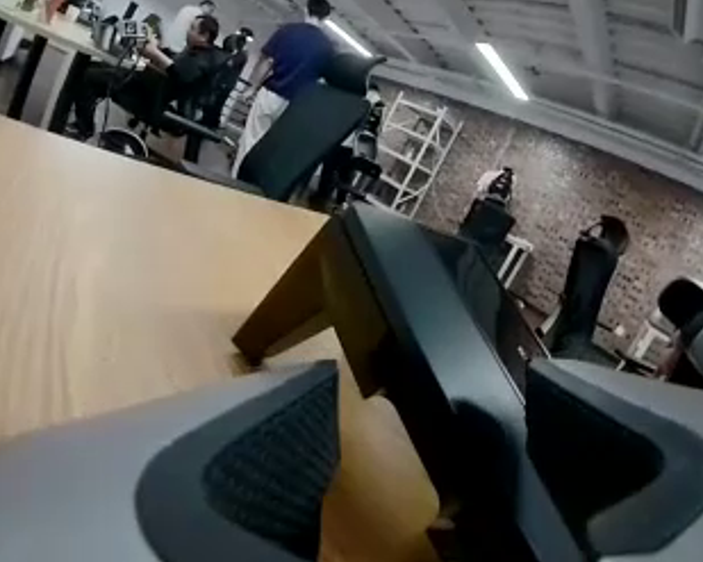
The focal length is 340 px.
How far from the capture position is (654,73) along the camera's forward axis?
2104 mm

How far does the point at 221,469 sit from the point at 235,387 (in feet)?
0.048

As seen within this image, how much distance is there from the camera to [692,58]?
1549 millimetres

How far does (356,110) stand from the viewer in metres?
0.965

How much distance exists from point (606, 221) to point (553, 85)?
3357 mm

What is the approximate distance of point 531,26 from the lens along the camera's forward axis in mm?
2685

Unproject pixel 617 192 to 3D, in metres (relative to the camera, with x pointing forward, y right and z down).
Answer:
(3.267, 3.208, -0.959)

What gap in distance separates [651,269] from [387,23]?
4931 millimetres

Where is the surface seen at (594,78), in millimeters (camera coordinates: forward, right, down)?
(2432, 2379, -1948)

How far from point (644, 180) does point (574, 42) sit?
6.366 ft

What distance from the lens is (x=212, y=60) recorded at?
1949mm

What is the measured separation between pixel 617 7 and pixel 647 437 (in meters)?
3.429

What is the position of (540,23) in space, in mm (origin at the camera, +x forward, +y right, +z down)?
(2543, 1899, -2649)

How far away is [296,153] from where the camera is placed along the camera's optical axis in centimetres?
107.3

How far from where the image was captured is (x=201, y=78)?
1952 mm

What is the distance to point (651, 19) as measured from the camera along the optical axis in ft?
4.972

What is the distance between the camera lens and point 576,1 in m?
1.630

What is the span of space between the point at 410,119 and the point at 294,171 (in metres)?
4.038
